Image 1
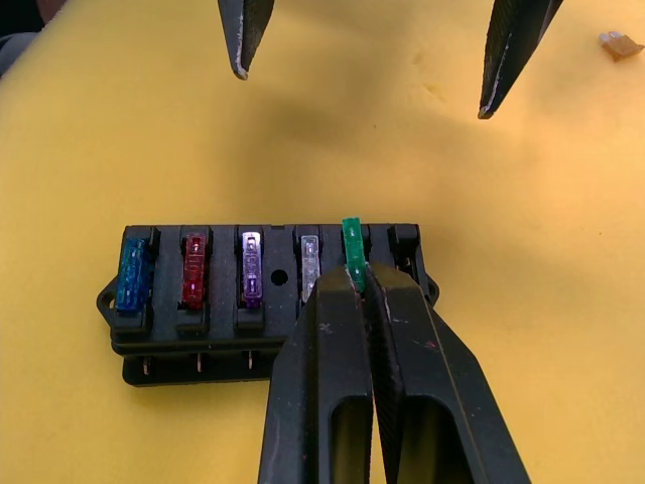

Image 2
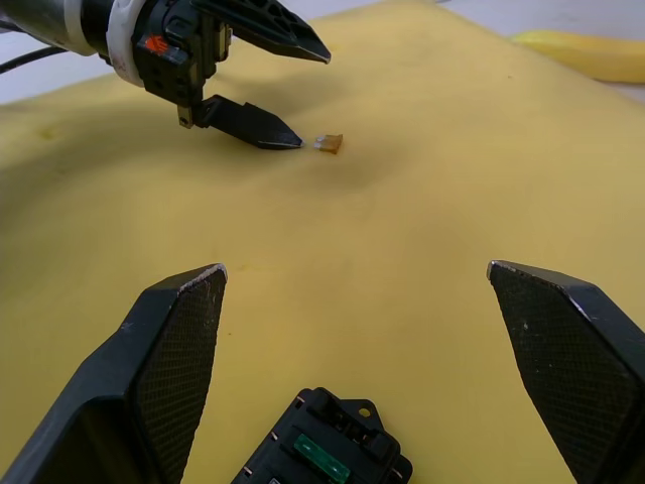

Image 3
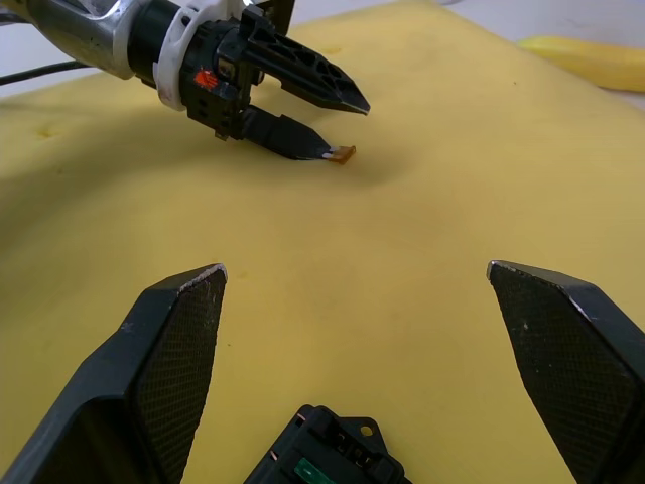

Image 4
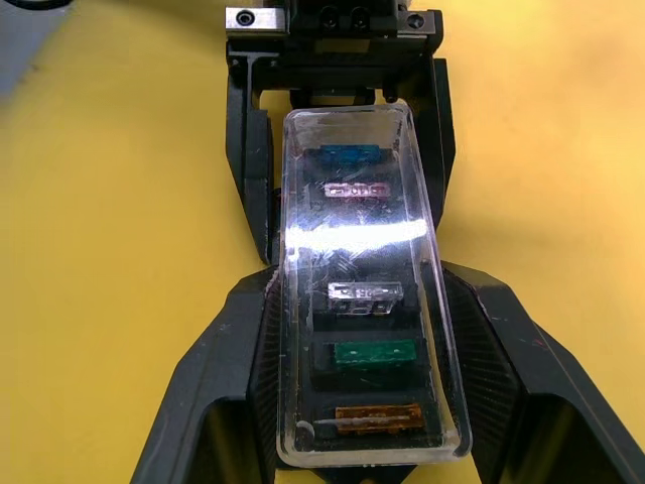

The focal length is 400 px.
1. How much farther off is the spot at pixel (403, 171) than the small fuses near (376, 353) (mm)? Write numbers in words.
Twenty-eight millimetres.
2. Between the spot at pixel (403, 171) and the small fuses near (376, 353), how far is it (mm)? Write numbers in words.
Fifty-two millimetres.
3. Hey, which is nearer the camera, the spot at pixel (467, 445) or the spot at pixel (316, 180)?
The spot at pixel (467, 445).
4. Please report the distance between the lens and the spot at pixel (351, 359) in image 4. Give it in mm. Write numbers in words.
Eighty-one millimetres.
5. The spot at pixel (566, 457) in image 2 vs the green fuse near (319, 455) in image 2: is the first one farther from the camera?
No.
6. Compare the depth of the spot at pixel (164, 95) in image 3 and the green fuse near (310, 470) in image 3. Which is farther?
The spot at pixel (164, 95) in image 3.
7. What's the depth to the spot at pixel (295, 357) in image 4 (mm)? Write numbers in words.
Eighty-three millimetres.
